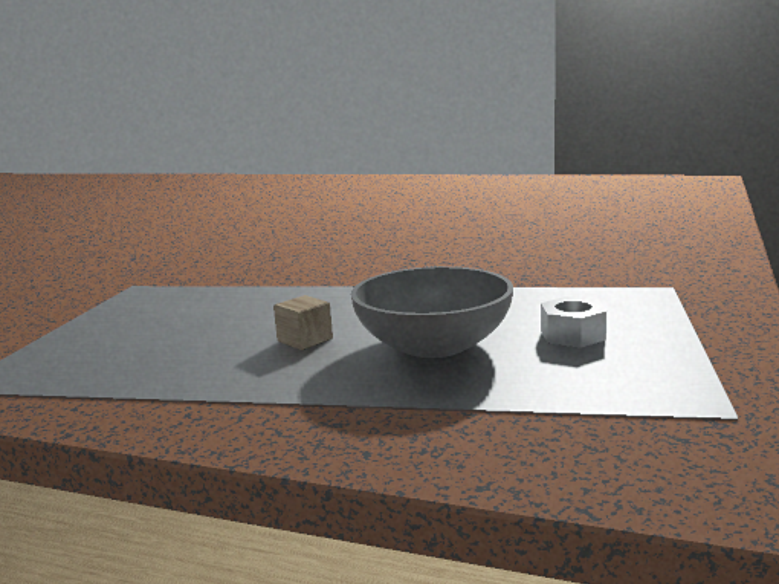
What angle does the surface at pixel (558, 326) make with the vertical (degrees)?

0

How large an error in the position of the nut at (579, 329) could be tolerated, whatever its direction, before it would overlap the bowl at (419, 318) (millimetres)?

24

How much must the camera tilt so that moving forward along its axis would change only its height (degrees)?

73

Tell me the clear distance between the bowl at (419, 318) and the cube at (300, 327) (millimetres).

21

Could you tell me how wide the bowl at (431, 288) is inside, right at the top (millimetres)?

97

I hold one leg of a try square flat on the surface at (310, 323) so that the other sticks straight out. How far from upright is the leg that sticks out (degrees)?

90

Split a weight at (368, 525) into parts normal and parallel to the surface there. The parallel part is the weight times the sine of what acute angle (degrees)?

90

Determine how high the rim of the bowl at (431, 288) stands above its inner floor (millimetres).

37

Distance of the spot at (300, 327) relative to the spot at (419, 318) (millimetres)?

97

